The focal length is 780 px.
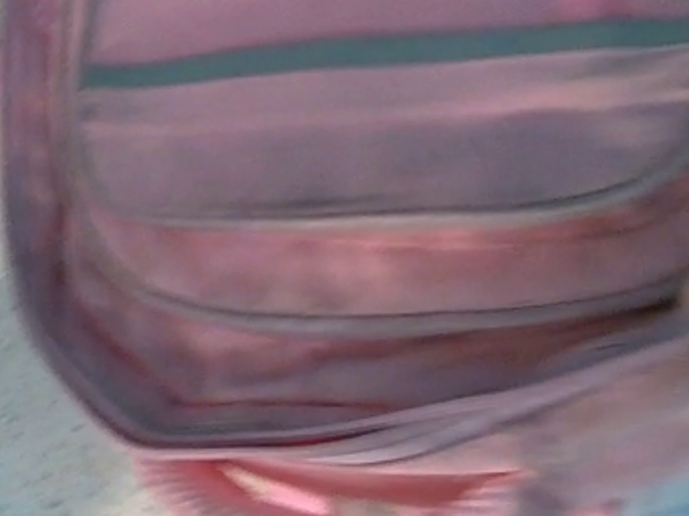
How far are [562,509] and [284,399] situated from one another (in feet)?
0.276

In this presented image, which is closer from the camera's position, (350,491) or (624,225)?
(624,225)

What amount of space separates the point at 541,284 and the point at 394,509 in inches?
3.07

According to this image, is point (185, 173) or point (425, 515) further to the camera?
point (185, 173)

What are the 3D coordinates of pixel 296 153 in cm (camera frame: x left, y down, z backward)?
(1.5, -3.2, -24.2)

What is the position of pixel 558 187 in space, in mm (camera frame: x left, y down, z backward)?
(-54, -18, -211)

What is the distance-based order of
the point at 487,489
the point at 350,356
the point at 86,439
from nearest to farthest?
the point at 487,489
the point at 350,356
the point at 86,439

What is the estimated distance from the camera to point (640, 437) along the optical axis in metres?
0.202

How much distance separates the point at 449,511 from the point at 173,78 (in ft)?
0.554

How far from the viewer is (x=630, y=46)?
0.217 m

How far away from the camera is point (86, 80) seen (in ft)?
0.933

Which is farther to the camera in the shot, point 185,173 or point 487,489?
point 185,173

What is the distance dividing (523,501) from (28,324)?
17.7 centimetres

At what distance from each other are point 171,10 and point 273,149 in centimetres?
7.7

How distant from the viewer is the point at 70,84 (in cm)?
28.8

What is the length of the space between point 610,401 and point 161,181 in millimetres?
154

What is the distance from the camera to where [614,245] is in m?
0.218

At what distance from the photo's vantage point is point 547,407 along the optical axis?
0.634 ft

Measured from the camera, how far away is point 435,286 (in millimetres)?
233

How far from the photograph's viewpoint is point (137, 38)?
28.2cm

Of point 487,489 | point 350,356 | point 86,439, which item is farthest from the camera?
point 86,439

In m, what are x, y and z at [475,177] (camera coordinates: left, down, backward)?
(-0.035, -0.022, -0.219)

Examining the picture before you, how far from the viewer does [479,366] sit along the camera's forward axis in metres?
0.221
